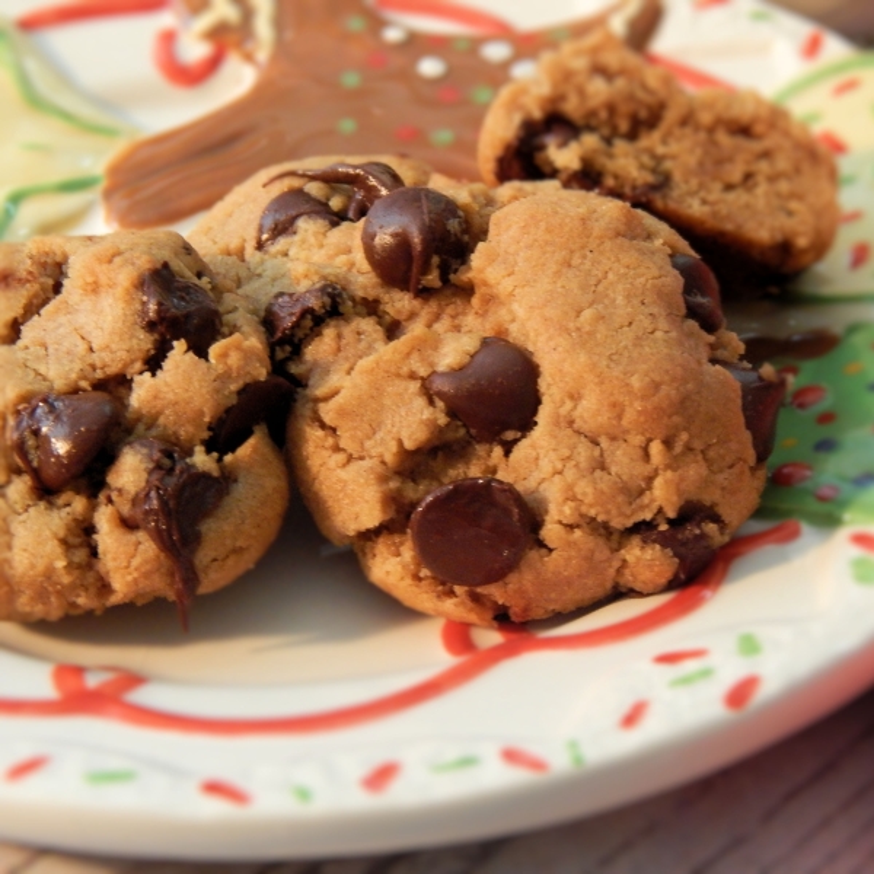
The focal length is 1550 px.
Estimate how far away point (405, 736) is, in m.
0.134
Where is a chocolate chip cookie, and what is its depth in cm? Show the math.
Position in the image: (498, 385)
Opposite edges: (214, 210), (734, 529)
Span in the image = √((734 - 214)² + (529 - 210)²) = 610 px
Real span ≈ 5.9 cm
Depth = focal length · real span / span in the image = 1550 · 5.9 / 610 = 15.0 cm
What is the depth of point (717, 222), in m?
0.182
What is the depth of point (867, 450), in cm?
16.0
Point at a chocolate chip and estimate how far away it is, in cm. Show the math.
Position in the image: (175, 512)
Opposite edges: (168, 443), (187, 625)
Span in the image = √((187 - 168)² + (625 - 443)²) = 183 px
Real span ≈ 1.7 cm
Depth = focal length · real span / span in the image = 1550 · 1.7 / 183 = 14.4 cm
